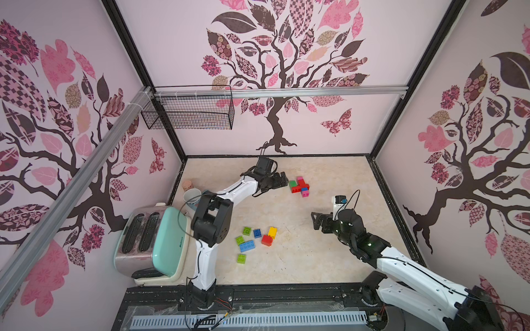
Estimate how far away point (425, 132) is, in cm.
86.5
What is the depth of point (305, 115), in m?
1.079
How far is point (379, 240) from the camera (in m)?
0.597
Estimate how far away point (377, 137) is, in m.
1.195
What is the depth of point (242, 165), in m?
1.193
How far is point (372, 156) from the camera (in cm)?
126.4
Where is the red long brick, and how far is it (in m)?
(294, 189), 1.056 m
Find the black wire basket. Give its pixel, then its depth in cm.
(163, 112), 100.0 cm
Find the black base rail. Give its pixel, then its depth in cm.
(265, 298), 76.5 cm
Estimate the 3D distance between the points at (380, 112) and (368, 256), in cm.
82.9
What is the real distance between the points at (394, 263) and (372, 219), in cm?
46.4
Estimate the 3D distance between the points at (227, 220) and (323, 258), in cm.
51.5
